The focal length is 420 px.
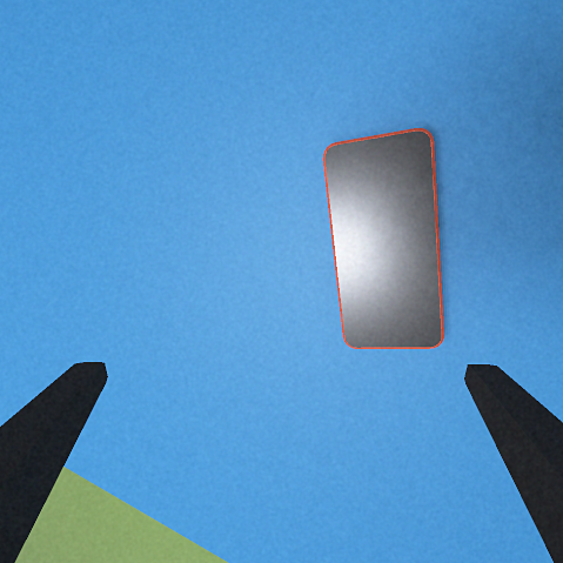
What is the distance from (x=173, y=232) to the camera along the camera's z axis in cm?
35.5

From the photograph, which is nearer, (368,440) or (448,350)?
(448,350)

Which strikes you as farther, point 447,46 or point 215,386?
point 215,386

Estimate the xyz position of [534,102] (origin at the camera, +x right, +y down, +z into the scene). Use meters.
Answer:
(0.150, -0.106, 0.251)

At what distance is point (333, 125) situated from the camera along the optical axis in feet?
0.958

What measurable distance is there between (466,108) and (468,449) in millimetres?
243

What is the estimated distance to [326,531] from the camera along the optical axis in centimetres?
37.9

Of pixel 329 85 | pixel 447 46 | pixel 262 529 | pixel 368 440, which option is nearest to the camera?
pixel 447 46

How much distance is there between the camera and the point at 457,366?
303mm

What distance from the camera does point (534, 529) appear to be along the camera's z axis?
1.029 feet

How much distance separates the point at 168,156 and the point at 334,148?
0.447ft

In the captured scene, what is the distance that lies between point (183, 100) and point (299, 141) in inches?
3.80

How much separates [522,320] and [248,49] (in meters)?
0.265

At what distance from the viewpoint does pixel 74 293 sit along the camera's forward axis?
40.7cm

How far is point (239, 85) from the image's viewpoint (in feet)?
1.006

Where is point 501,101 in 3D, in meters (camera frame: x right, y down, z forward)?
(0.133, -0.109, 0.257)

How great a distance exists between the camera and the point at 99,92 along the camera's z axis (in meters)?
0.345
